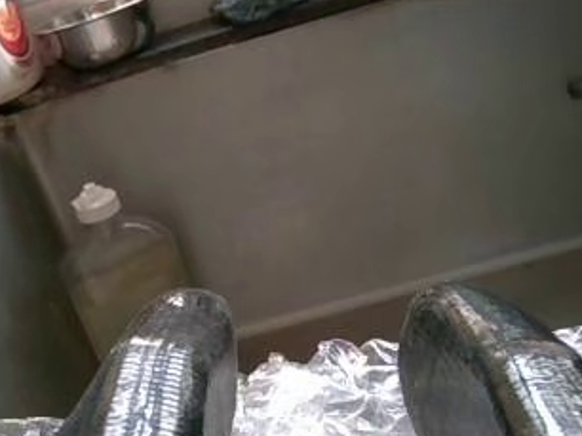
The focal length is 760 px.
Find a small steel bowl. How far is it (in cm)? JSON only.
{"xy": [103, 31], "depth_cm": 50.0}
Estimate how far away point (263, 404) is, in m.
0.121
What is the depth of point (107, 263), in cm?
50.7
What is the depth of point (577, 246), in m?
0.576
